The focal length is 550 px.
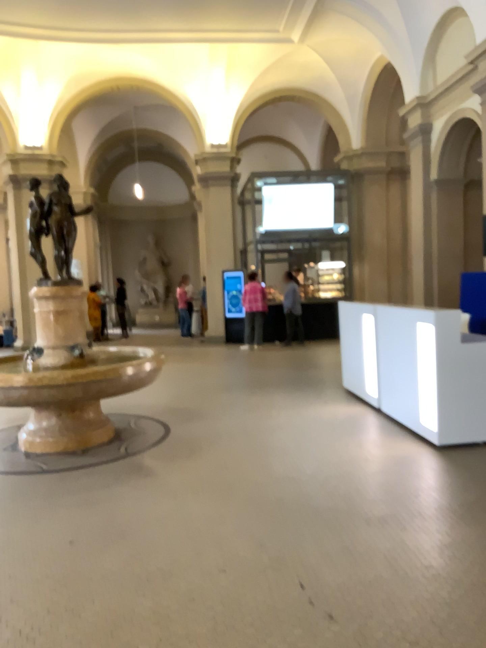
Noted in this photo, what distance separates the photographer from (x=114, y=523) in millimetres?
3354

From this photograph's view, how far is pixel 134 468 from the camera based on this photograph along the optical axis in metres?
4.37

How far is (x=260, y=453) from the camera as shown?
4637 mm

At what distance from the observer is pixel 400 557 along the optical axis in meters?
2.83

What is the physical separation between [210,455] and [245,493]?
2.96ft

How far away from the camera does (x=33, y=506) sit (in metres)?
3.69

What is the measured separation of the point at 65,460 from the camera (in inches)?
179

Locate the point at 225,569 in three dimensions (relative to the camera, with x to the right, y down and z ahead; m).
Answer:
(-0.10, 1.26, 2.77)

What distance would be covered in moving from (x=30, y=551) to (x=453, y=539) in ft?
7.69

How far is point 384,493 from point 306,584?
4.12 feet

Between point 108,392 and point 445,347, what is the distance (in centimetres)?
283

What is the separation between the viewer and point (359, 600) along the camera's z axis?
8.07 ft

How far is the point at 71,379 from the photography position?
15.5 ft

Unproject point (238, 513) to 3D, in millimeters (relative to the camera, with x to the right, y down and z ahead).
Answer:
(-38, 1210, 3445)

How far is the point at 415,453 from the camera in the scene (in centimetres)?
448

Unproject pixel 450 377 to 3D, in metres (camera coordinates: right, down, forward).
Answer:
(1.69, 0.45, 4.47)
